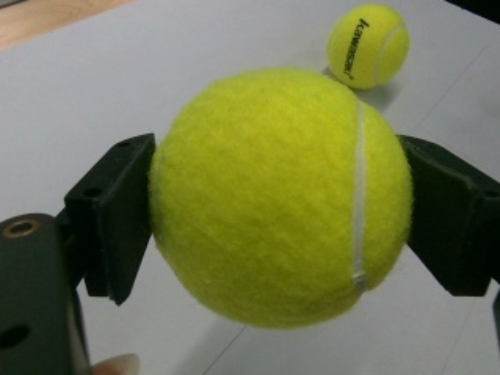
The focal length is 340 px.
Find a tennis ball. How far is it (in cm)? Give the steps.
Location: (369, 40)
Edge pixels: (340, 18), (394, 72)
Span in the image = √((394 − 340)² + (72 − 18)²) = 76 px
Real span ≈ 6.2 cm
Depth = focal length × real span / span in the image = 340 × 6.2 / 76 = 27.7 cm
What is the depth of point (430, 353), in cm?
18.2
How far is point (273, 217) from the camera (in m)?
0.070
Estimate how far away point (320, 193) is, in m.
0.070
